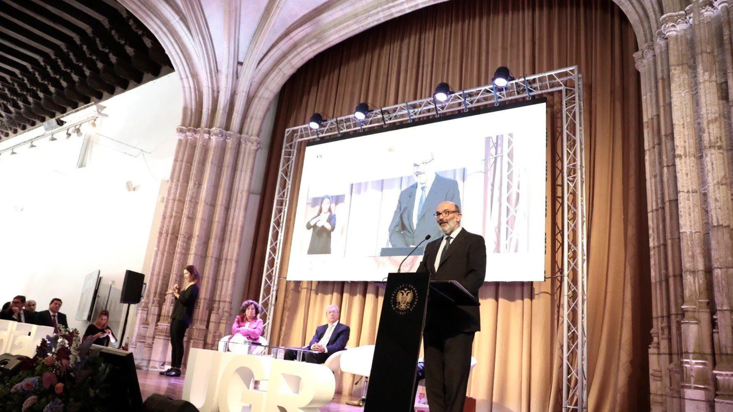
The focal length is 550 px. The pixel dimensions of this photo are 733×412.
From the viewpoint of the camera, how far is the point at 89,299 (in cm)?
991

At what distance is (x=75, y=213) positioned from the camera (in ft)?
39.4

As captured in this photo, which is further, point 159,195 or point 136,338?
point 159,195

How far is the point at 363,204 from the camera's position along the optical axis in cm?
766

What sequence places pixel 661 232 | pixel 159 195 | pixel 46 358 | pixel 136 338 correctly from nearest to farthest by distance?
pixel 46 358, pixel 661 232, pixel 136 338, pixel 159 195

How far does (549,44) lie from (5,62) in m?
11.2

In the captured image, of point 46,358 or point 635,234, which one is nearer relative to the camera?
point 46,358

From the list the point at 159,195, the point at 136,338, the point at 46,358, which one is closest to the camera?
the point at 46,358

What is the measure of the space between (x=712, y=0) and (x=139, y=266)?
897cm

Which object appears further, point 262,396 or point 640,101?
point 640,101

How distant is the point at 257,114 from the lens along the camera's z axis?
9156 millimetres

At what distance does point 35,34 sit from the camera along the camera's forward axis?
10.5 metres

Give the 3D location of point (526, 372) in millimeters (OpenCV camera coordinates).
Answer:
(1709, 1781, 5910)

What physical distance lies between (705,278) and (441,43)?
16.3ft

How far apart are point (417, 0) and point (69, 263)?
8907 millimetres

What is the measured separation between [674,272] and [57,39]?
10.9 meters

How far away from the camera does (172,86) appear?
10.9 meters

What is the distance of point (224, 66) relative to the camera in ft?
29.5

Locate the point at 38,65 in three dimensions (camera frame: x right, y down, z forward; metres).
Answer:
(-6.95, -2.98, 11.74)

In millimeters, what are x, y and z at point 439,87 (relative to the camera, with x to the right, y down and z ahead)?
(928, -1509, 7039)

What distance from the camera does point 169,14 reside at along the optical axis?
8781 millimetres

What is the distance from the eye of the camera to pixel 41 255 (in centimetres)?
1274

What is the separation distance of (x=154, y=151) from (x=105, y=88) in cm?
273
